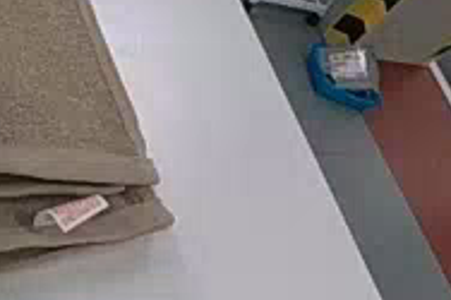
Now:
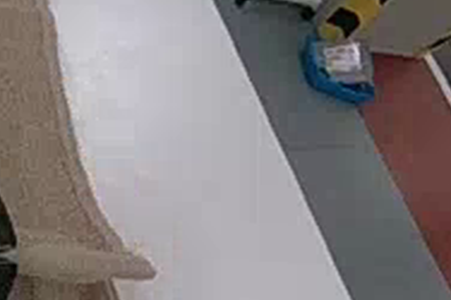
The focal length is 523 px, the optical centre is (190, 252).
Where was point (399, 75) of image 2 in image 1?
[404, 83]
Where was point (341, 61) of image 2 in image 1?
[347, 67]
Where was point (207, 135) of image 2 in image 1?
[238, 129]
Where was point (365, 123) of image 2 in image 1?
[371, 130]
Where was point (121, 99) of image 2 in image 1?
[154, 92]
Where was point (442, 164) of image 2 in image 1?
[446, 171]
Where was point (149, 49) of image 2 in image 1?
[181, 43]
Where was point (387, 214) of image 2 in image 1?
[392, 220]
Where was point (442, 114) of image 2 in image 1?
[446, 121]
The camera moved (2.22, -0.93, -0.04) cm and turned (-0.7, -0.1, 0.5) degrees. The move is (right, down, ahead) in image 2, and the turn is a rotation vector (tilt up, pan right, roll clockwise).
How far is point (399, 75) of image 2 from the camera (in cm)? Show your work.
In image 1: (404, 83)
Lens distortion: small
Without the rotation = (404, 83) rotated by (0.7, 0.1, -0.5) degrees = (404, 74)
Shift in x = 404 - 399 = 5 px, too small to triangulate
Depth ≈ 248.6 cm
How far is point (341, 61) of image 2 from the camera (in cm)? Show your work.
In image 1: (347, 67)
Lens distortion: small
Without the rotation = (347, 67) rotated by (0.7, 0.1, -0.5) degrees = (347, 58)
Shift in x = 347 - 341 = 6 px, too small to triangulate
Depth ≈ 200.6 cm
